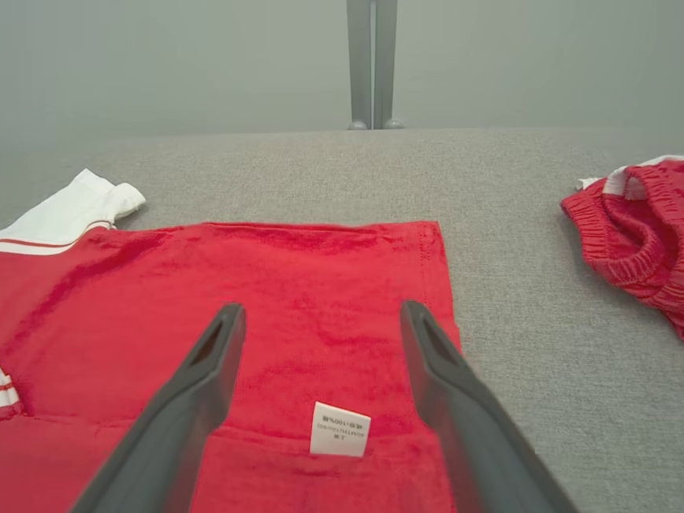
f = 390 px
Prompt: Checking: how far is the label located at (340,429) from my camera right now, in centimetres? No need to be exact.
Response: 18 centimetres.

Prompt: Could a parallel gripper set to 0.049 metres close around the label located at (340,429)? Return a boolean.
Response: True

